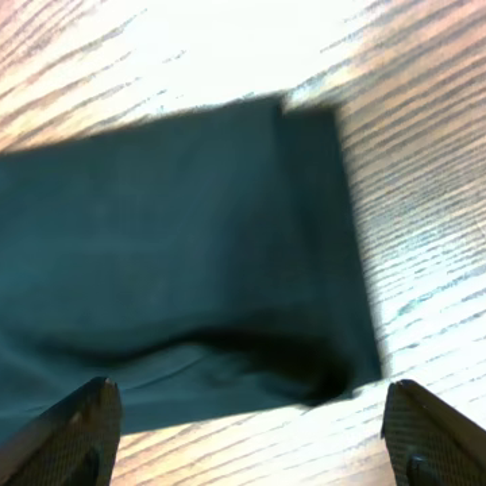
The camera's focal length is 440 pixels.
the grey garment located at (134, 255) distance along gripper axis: 10 cm.
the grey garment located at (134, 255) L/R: Left.
